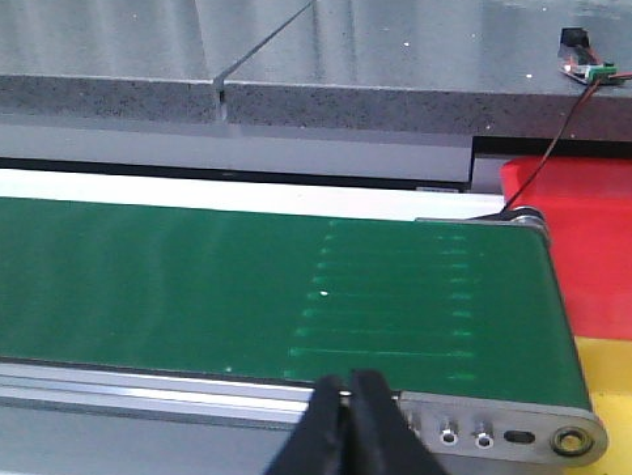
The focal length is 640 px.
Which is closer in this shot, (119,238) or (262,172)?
(119,238)

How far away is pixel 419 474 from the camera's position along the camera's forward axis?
7.9cm

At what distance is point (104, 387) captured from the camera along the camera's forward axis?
0.279 metres

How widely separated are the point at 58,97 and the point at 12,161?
0.338ft

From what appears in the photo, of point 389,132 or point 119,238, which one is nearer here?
point 119,238

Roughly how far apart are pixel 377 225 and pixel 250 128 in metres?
0.243

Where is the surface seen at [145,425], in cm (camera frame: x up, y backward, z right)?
(-9.9, -34.2, -8.9)

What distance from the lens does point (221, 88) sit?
0.564 m

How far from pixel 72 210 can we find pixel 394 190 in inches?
11.19

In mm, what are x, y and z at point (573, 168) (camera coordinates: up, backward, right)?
(59, -547, 221)

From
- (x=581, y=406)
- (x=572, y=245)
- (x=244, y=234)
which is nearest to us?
(x=581, y=406)

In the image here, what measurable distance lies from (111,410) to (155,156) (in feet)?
1.237

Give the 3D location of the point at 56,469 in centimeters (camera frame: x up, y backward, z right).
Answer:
(-11.3, -32.0, -12.6)

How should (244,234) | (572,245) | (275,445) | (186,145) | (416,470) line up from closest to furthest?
(416,470), (275,445), (244,234), (572,245), (186,145)

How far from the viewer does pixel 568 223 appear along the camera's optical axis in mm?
514

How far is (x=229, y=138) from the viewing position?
595 mm

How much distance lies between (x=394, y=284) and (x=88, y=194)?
14.65 inches

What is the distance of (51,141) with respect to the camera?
2.076 ft

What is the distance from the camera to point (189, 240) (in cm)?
37.3

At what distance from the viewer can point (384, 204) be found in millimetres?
559

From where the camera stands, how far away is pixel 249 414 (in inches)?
10.69

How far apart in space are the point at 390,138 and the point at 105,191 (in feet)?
0.868

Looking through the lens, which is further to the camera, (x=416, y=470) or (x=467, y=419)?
(x=467, y=419)
